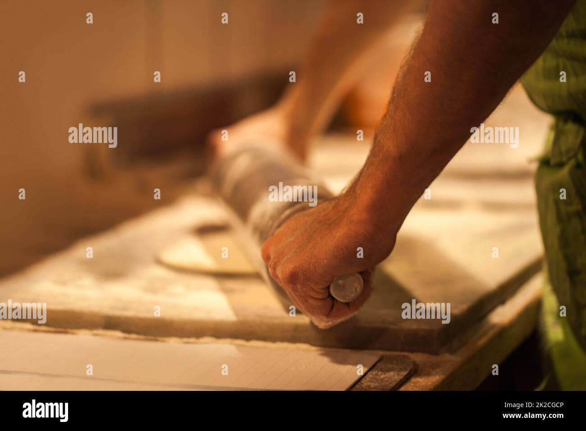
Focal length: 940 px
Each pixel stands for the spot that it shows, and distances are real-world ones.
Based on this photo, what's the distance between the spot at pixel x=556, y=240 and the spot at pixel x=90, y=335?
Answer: 47.9 centimetres
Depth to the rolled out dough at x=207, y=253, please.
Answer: 111.8 centimetres
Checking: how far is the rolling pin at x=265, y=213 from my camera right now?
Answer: 100.4 centimetres
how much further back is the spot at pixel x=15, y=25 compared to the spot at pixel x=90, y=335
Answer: 33.5 centimetres
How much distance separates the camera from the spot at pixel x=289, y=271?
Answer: 85.4 centimetres
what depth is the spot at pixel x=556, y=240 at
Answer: 96.1 centimetres
